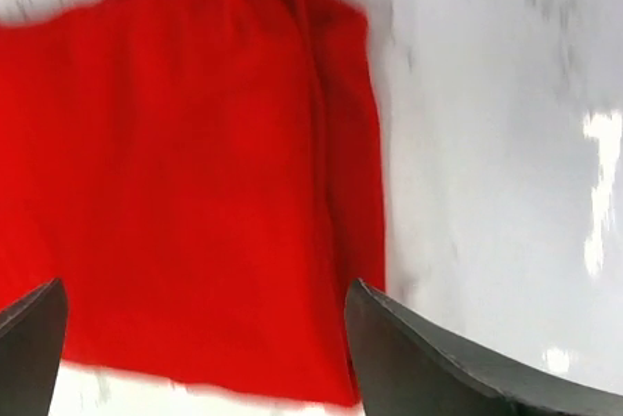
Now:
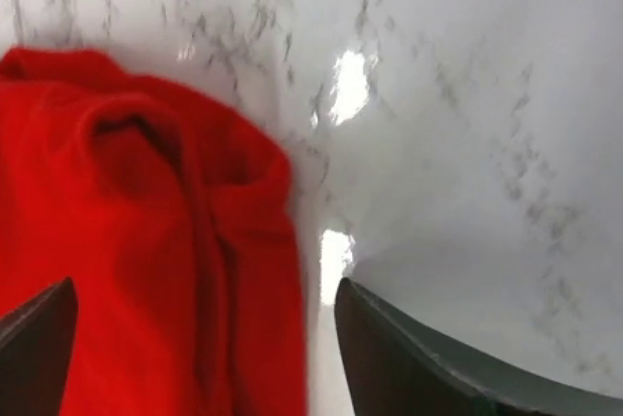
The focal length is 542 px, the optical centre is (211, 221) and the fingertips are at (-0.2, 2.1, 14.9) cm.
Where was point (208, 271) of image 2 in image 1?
[314, 97]
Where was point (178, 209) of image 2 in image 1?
[297, 46]
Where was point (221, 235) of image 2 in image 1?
[321, 70]
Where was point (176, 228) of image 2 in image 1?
[297, 58]
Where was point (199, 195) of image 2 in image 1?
[307, 38]
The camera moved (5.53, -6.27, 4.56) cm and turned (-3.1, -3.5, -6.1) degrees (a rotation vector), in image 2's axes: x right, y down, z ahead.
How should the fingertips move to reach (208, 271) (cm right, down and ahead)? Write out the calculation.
Match in image 1: (314, 97)
Lens distortion: small
Corrected for the turn = (314, 97) rotated by (3.1, 3.5, 6.1) degrees = (365, 78)
Parallax in y = 78 − 271 = -193 px
Pixels from centre = 78 − 221 = -143 px
Depth = (focal length × move down − pixels from centre × move ahead) ÷ parallax = (542 × (-6.27) − (-143) × 4.56) ÷ (-193) = (-3398.34 − (-652.08)) ÷ (-193) = -2746.26 ÷ (-193) = 14.2 cm
Right of the camera = (x − centre x) × depth ÷ focal length = (208 − 211) × 14.2 ÷ 542 = -0.1 cm
Down from the camera = (y − centre y) × depth ÷ focal length = (271 − 221) × 14.2 ÷ 542 = 1.3 cm
From the fingertips = (right, down, depth) − fingertips = (-0.1, 1.3, 14.2) − (-0.2, 2.1, 14.9) = (0.1, -0.8, -0.7) cm
Between the fingers? maybe
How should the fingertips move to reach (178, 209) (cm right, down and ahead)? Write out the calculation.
Match in image 1: (297, 46)
Lens distortion: small
Corrected for the turn = (297, 46) rotated by (3.1, 3.5, 6.1) degrees = (354, 23)
Parallax in y = 23 − 209 = -186 px
Pixels from centre = 23 − 221 = -198 px
Depth = (focal length × move down − pixels from centre × move ahead) ÷ parallax = (542 × (-6.27) − (-198) × 4.56) ÷ (-186) = (-3398.34 − (-902.88)) ÷ (-186) = -2495.46 ÷ (-186) = 13.4 cm
Right of the camera = (x − centre x) × depth ÷ focal length = (178 − 211) × 13.4 ÷ 542 = -0.8 cm
Down from the camera = (y − centre y) × depth ÷ focal length = (209 − 221) × 13.4 ÷ 542 = -0.3 cm
From the fingertips = (right, down, depth) − fingertips = (-0.8, -0.3, 13.4) − (-0.2, 2.1, 14.9) = (-0.6, -2.4, -1.5) cm
Between the fingers? no
